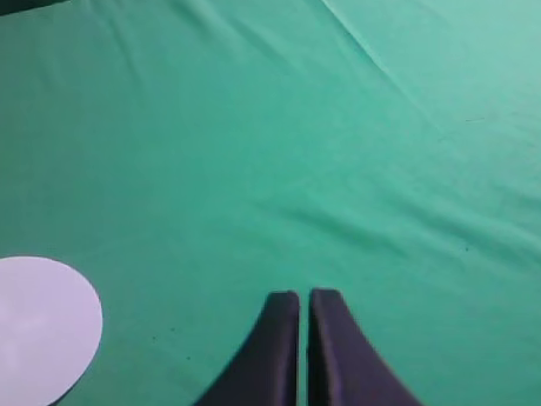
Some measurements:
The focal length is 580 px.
Could you work out the distance between the spot at <247, 348> and the white round plate seen at <6, 338>?
Options: 636 millimeters | 275 millimeters | 418 millimeters
275 millimeters
Could you work out the distance between the spot at <285, 235> and the spot at <28, 234>?
Options: 270 millimeters | 160 millimeters | 94 millimeters | 56 millimeters
160 millimeters
Could you work out the distance between the spot at <291, 117> and the spot at <119, 374>?
Options: 129 millimeters | 215 millimeters | 356 millimeters
215 millimeters
